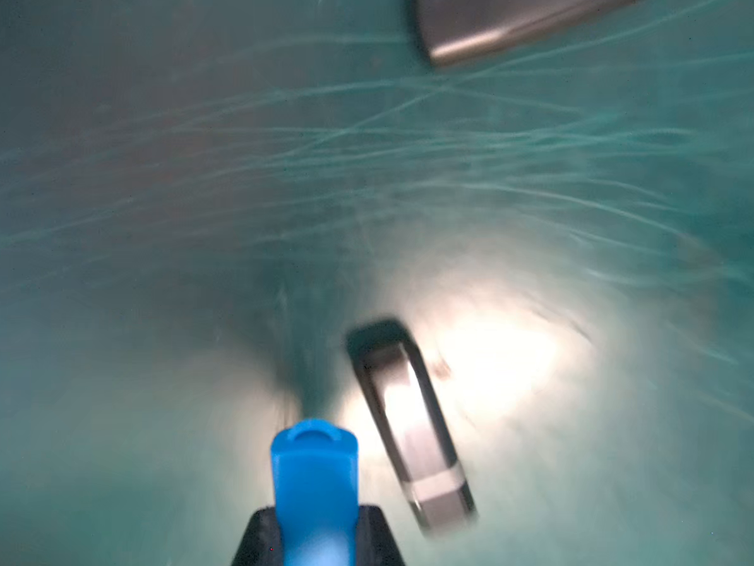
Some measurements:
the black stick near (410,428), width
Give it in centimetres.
1.8 cm

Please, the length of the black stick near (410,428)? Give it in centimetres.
6.3 cm

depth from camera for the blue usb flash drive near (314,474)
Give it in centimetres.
8.4 cm

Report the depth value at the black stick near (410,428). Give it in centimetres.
11.6 cm

